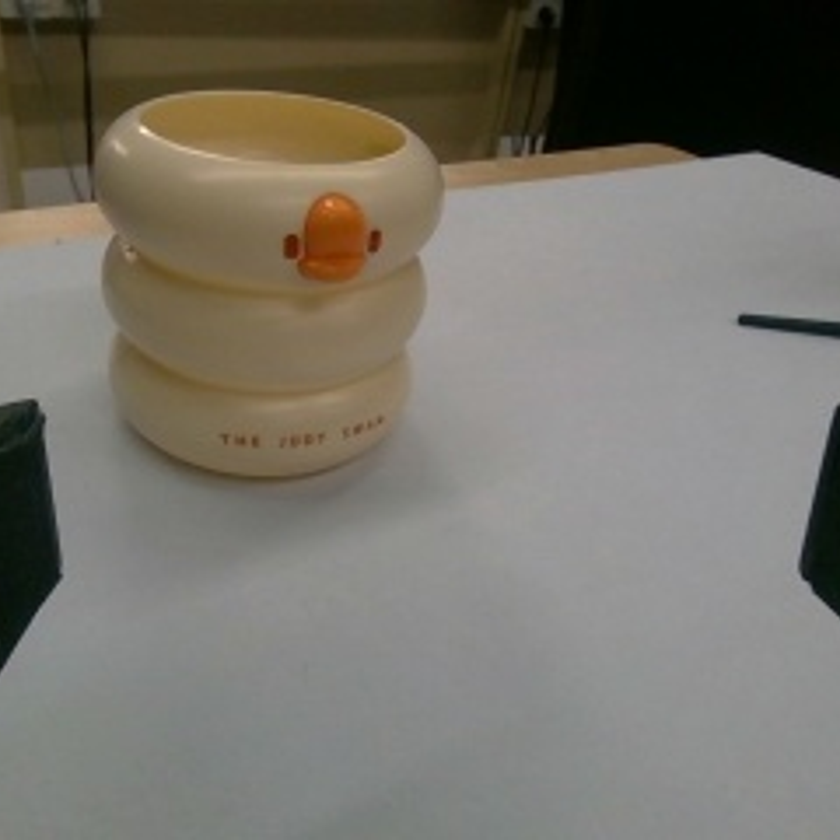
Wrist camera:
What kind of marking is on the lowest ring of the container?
Small printed lettering
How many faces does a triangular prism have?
A triangular prism has five faces.
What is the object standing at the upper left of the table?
It is a round, open-topped container shaped like three stacked rings.
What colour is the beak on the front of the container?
The beak is orange.
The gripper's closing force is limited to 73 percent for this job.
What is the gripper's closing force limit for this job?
73 percent
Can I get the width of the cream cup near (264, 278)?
About 9.8 cm.
